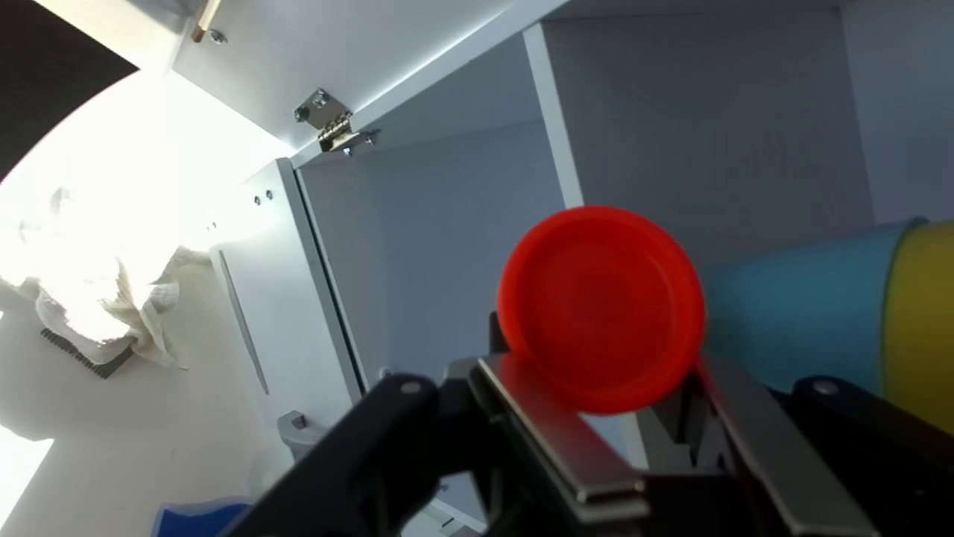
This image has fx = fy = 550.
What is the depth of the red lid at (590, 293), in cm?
12.2
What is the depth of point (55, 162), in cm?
60.1
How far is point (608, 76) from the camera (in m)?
0.200
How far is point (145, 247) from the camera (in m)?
0.599
